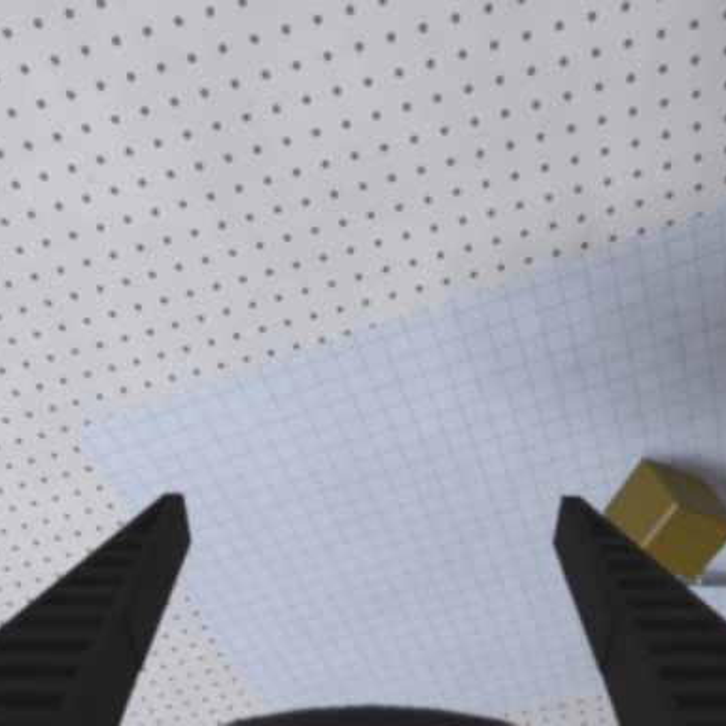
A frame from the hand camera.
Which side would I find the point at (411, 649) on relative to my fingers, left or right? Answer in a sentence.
From the hand's current position, the point at (411, 649) is to the right.
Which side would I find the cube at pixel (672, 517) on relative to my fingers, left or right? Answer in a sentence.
From the hand's current position, the cube at pixel (672, 517) is to the right.
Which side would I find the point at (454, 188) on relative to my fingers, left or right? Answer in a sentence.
From the hand's current position, the point at (454, 188) is to the right.
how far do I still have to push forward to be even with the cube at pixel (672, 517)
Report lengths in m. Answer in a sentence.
Moving straight along its axis, the tool tip reaches the level of the cube at pixel (672, 517) after 0.085 m.
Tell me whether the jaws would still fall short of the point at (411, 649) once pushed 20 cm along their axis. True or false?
False.
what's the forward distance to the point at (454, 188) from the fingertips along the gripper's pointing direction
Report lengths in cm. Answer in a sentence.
Along the tool axis, the point at (454, 188) sits beyond the tool tip by 11.7 cm.
